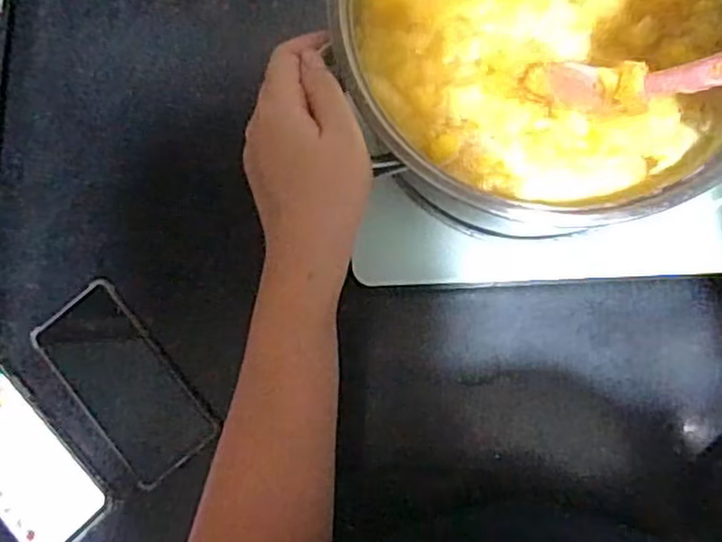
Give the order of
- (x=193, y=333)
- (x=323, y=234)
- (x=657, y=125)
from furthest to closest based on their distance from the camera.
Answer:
(x=193, y=333) → (x=657, y=125) → (x=323, y=234)

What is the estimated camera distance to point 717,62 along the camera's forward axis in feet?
0.912

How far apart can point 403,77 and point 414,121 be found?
3.0 cm

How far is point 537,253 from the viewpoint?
1.706 feet

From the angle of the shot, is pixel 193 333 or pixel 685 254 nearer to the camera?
pixel 685 254

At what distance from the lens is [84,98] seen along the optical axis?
0.601m

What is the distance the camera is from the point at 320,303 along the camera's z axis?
1.174ft

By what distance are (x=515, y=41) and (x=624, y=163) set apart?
0.098 metres

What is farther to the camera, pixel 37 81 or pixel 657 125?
pixel 37 81

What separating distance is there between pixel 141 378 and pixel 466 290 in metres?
0.270

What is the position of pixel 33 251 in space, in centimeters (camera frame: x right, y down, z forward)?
(-27.7, -1.7, 58.3)

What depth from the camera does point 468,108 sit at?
0.412m

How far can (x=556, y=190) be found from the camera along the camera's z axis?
15.57 inches

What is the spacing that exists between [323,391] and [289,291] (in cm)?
5.7

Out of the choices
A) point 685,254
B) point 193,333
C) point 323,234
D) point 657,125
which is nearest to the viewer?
point 323,234

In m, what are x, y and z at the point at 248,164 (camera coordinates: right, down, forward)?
(-0.062, -0.058, 0.380)

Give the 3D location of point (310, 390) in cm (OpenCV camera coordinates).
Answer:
(-2.6, 6.3, 35.9)

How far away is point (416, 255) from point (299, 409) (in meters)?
0.190

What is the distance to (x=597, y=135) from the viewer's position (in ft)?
1.305

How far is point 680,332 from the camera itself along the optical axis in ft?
1.788

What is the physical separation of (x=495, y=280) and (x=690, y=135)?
0.567 ft

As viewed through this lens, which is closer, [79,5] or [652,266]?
[652,266]

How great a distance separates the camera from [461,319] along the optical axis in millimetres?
551
